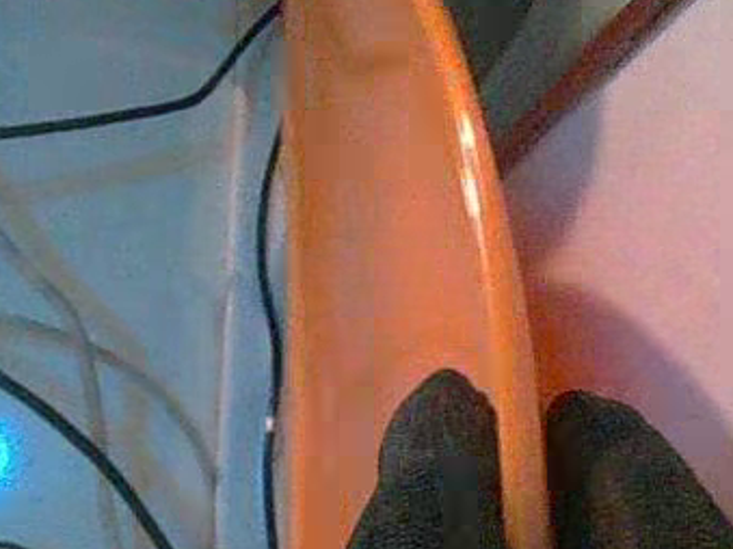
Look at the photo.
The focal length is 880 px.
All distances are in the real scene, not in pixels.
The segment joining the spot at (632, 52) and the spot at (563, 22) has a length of 1.1 inches.
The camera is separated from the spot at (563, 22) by 7.5 inches.
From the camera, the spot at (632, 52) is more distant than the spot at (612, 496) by 3.7 inches.
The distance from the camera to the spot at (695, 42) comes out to 5.7 inches.
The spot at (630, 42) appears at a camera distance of 6.5 inches.
